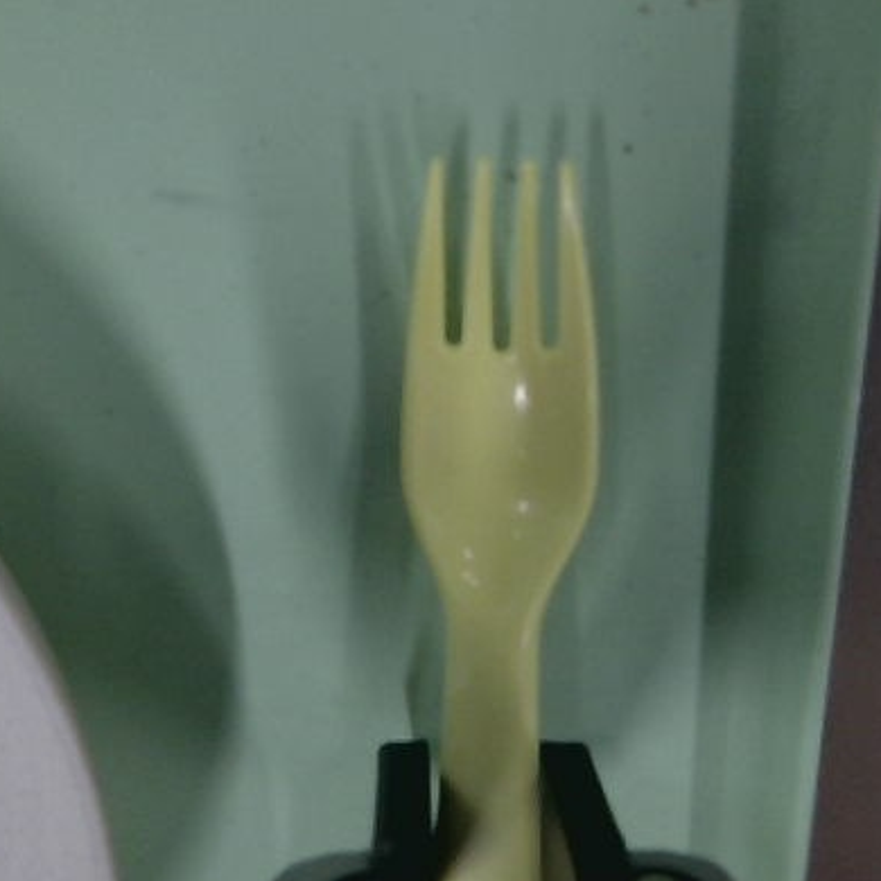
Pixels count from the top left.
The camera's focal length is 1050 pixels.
Input: On which side, left or right, of the fingers is the mint-green rectangular tray at (68, 161)?
Output: left
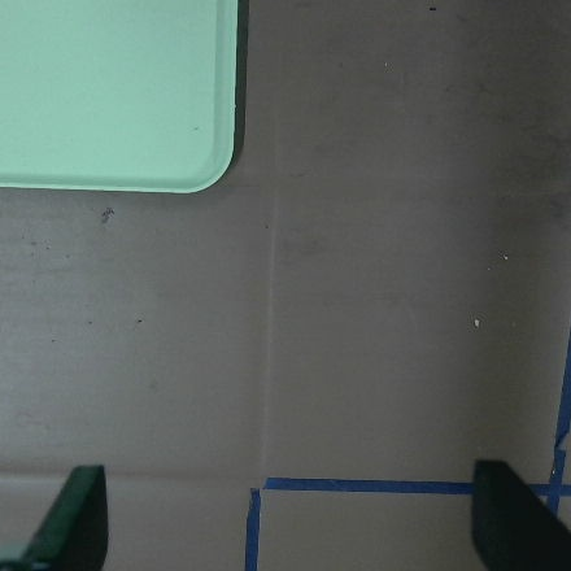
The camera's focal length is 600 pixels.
Input: On which side, left or right, of the fingers is the mint-green rectangular tray at (38, 68)?
Output: left
